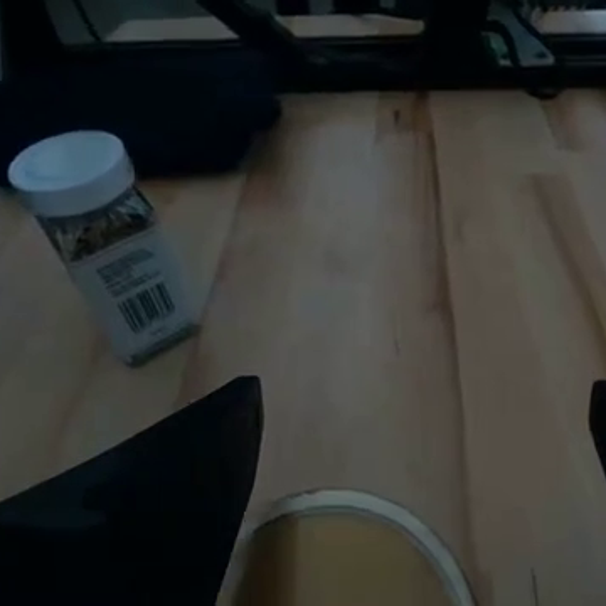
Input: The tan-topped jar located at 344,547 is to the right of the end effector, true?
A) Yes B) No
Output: B
